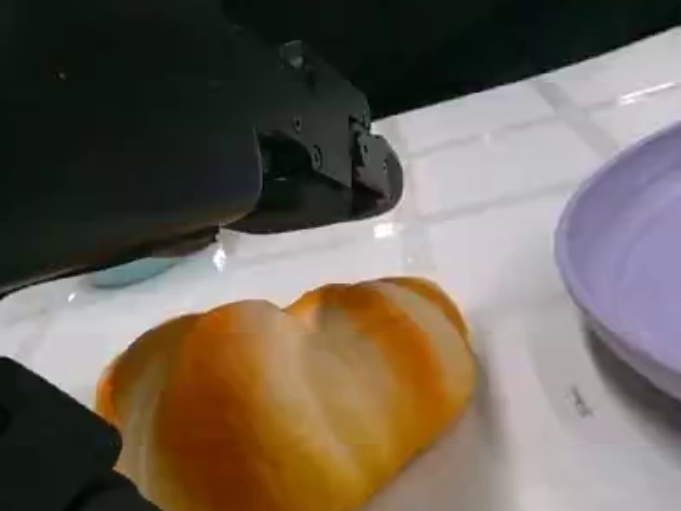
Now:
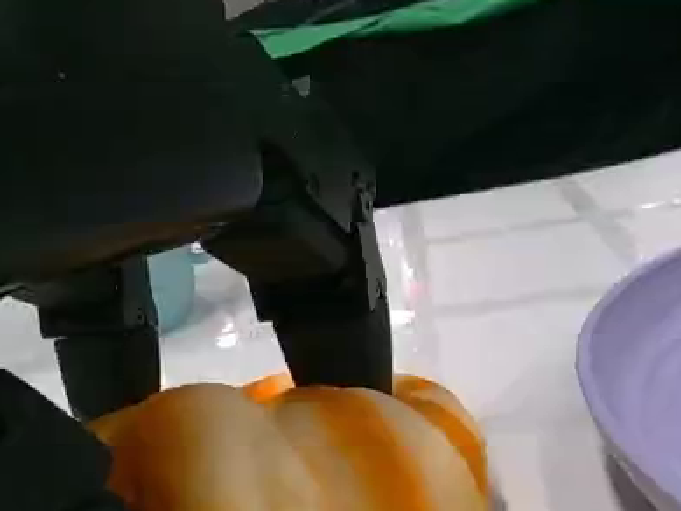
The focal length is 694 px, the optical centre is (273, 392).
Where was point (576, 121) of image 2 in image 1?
[548, 16]
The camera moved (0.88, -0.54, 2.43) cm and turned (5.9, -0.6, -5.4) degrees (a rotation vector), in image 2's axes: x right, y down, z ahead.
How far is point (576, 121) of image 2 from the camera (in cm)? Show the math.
Same point in image 1: (548, 16)
Lens distortion: too large to triangulate
Depth ~ 53.7 cm
